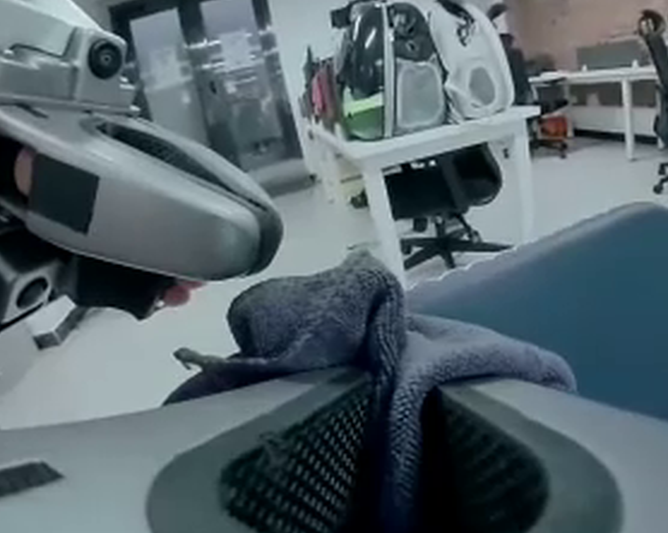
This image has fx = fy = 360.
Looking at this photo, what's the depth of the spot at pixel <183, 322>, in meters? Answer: 2.083 m
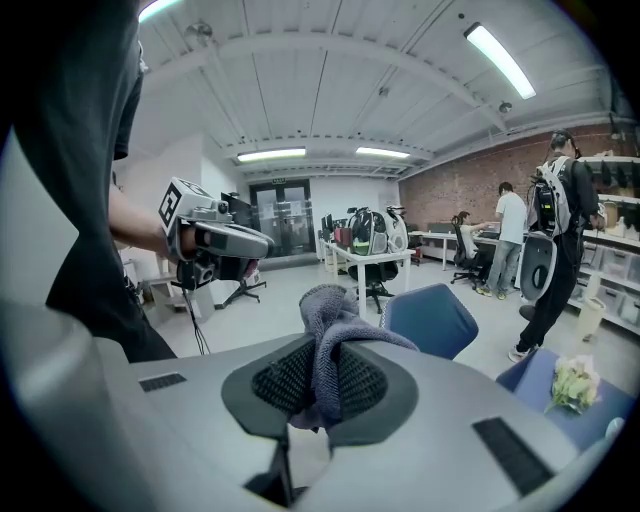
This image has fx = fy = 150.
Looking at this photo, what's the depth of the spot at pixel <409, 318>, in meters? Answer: 0.415 m
